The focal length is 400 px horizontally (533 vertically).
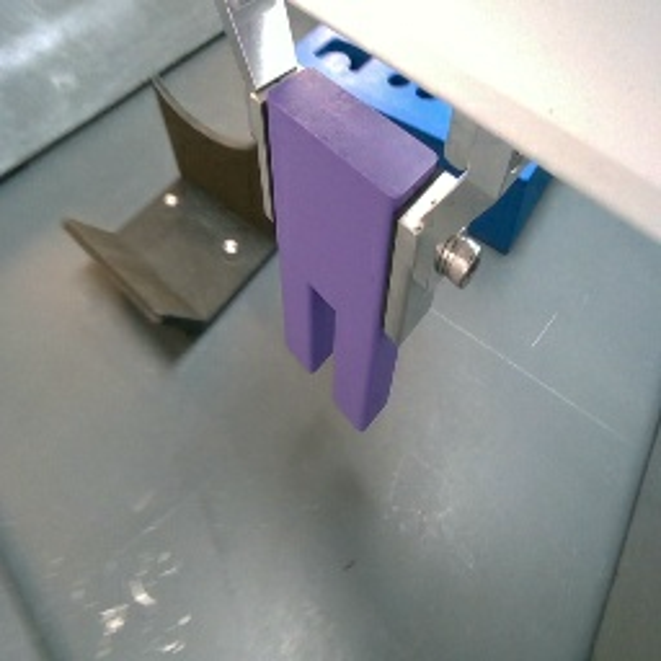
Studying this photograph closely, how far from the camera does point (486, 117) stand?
2.81 inches

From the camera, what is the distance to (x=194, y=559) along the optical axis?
209 mm

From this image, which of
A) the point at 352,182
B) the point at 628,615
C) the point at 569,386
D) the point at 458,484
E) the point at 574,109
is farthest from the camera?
the point at 569,386

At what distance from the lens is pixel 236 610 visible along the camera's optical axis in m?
0.196

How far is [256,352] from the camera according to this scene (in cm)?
26.9

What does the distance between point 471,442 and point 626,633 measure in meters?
0.088

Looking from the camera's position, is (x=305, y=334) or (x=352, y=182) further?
(x=305, y=334)

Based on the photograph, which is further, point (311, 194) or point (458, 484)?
point (458, 484)

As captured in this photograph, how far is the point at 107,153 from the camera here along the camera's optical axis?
0.400 m

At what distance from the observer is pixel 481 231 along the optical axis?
11.71 inches

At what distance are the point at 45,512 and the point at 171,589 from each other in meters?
0.088

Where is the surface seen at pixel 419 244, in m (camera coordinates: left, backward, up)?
(-0.025, -0.105, 0.017)

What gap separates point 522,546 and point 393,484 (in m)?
0.067

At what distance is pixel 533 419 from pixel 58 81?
493mm

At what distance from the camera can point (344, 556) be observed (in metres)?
0.204

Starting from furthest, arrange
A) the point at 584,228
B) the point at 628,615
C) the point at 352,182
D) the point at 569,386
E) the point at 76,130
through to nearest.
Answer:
1. the point at 76,130
2. the point at 584,228
3. the point at 569,386
4. the point at 628,615
5. the point at 352,182

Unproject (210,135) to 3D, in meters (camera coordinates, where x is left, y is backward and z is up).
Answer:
(0.082, -0.294, 0.107)

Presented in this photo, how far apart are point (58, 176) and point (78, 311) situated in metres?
0.153

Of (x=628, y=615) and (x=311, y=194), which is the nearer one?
(x=311, y=194)

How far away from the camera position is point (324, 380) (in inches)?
10.02

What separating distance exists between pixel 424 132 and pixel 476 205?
0.682 ft

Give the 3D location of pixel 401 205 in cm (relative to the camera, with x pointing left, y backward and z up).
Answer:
(-2.1, -10.9, 2.6)

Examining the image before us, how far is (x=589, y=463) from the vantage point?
216 mm
